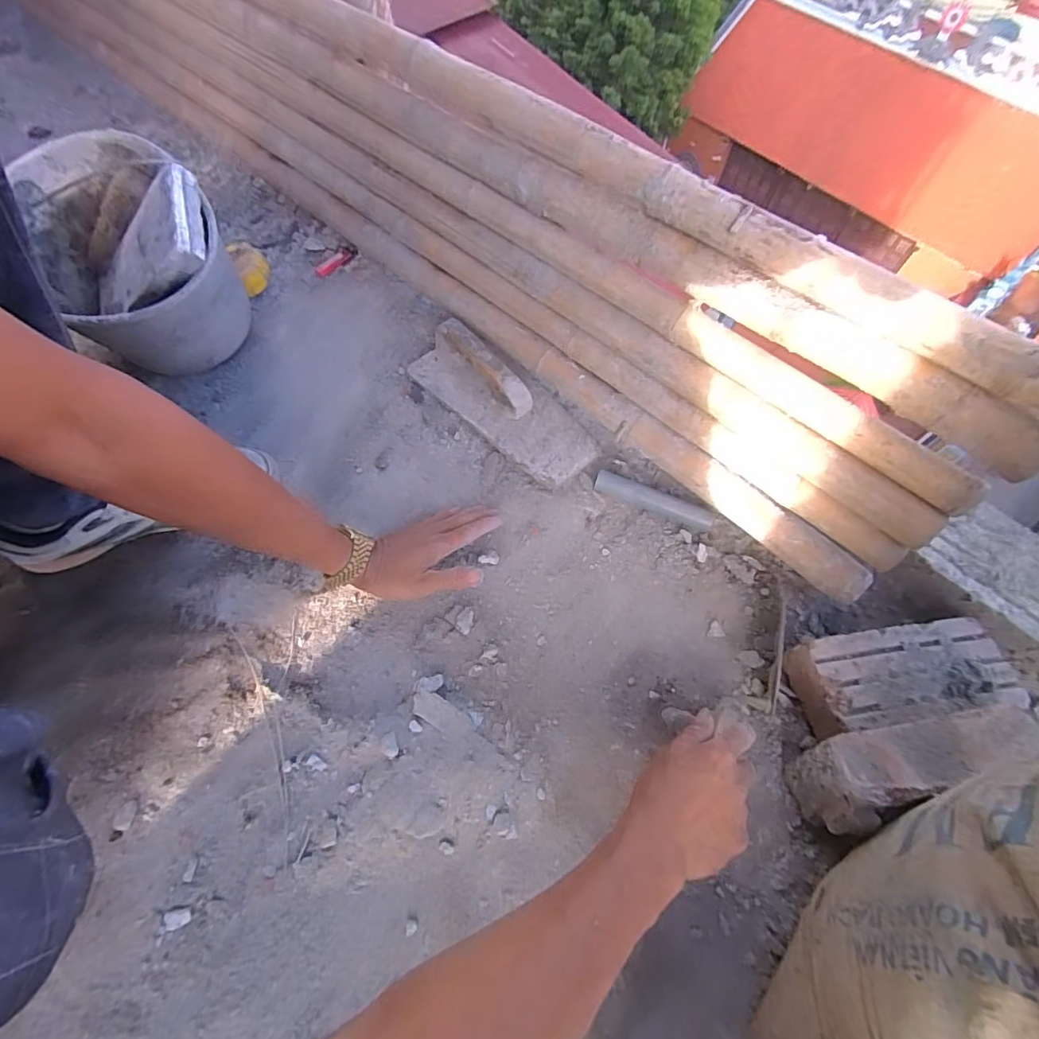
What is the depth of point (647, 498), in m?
0.597
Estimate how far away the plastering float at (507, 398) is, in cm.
64.9
